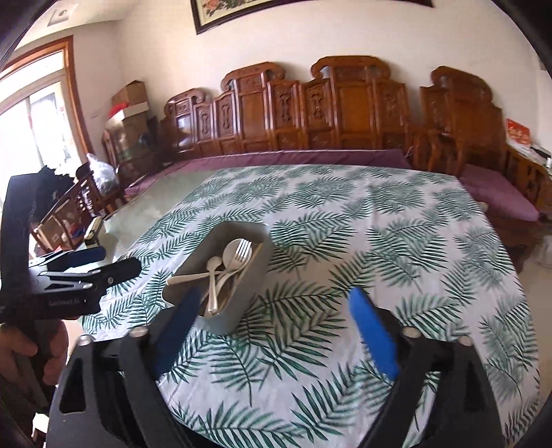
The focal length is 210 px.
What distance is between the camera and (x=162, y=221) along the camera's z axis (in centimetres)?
59.9

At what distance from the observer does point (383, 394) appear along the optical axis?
0.555 ft

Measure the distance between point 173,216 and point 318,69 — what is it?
124.8cm

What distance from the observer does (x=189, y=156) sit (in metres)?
1.71

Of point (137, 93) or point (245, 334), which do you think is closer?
point (245, 334)

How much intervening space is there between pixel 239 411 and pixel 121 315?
0.979ft

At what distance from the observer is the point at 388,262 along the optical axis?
1.087ft

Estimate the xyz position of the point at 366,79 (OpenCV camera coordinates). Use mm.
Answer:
(569, -953, 971)

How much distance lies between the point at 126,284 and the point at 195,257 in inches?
8.28

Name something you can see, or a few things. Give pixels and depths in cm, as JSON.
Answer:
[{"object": "fork", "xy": [243, 250], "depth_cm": 37.0}, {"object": "grey rectangular tray", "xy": [254, 272], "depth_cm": 32.4}, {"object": "tablecloth", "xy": [380, 248], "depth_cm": 36.2}, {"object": "small box", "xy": [93, 229], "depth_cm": 52.7}]

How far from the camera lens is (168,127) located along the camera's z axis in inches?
65.94

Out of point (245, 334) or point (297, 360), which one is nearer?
point (297, 360)

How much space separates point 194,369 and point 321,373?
6.68 inches

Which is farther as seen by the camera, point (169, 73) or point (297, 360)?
point (169, 73)

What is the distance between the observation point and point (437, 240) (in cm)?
34.3

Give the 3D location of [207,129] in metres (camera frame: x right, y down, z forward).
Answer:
(-0.553, -0.847, 1.542)

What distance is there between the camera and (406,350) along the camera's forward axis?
0.06 meters

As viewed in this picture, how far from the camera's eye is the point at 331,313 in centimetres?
28.0
